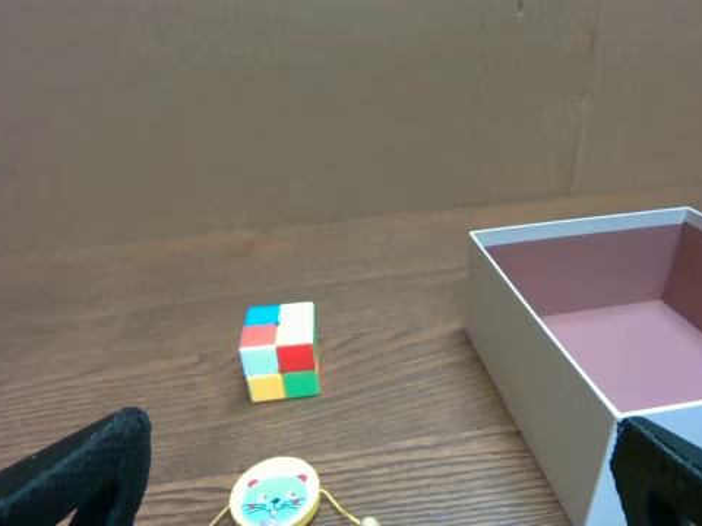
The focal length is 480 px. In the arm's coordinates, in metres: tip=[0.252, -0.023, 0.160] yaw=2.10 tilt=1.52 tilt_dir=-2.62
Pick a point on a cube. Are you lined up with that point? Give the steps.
Cube: pixel (277, 336)
Where the gripper would land if lowered straight down: below the image
Error right in the image ≈ -0.074 m
Error up in the image ≈ 0.192 m
Image right, in the arm's axes = (cos(yaw), sin(yaw)) = (cos(2.10), sin(2.10)) = (-0.505, 0.863)
Image up, in the arm's axes = (-sin(yaw), cos(yaw)) = (-0.863, -0.505)
Move = error right × image right + error up × image up = -0.074 × (-0.505, 0.863) + 0.192 × (-0.863, -0.505) = (-0.128, -0.161) m
New position = tip + move = (0.252, -0.023) + (-0.128, -0.161) = (0.124, -0.184) m
Length of the move = √((-0.128)² + (-0.161)²) = 0.206 m
Lined up (within 0.02 m)? 0.206 ≥ 0.02, so no
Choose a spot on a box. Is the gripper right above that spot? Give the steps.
Box: pixel (641, 316)
Where the gripper would land if lowered straight down: below the image
Error right in the image ≈ 0.221 m
Error up in the image ≈ 0.271 m
Image right, in the arm's axes = (cos(yaw), sin(yaw)) = (cos(2.10), sin(2.10)) = (-0.505, 0.863)
Image up, in the arm's axes = (-sin(yaw), cos(yaw)) = (-0.863, -0.505)
Move = error right × image right + error up × image up = 0.221 × (-0.505, 0.863) + 0.271 × (-0.863, -0.505) = (-0.345, 0.054) m
New position = tip + move = (0.252, -0.023) + (-0.345, 0.054) = (-0.093, 0.031) m
Length of the move = √((-0.345)² + 0.054²) = 0.349 m
Lined up (within 0.02 m)? 0.349 ≥ 0.02, so no
